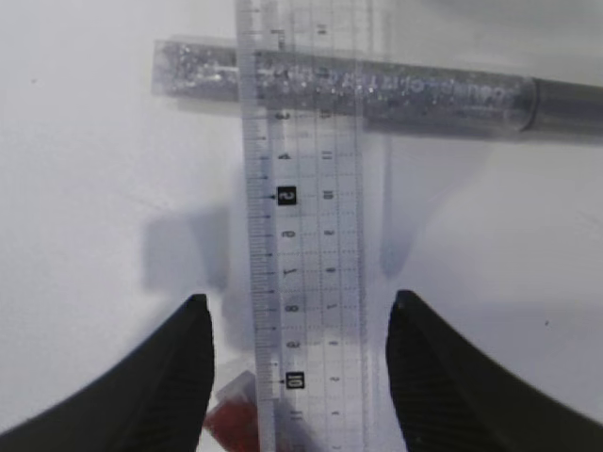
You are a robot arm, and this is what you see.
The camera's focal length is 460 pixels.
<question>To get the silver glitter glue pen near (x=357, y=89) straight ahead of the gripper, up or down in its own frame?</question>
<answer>up</answer>
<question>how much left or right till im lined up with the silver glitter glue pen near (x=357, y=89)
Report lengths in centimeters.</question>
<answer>1.5 centimeters right</answer>
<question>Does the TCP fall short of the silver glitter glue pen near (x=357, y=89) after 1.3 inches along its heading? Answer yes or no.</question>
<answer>no</answer>
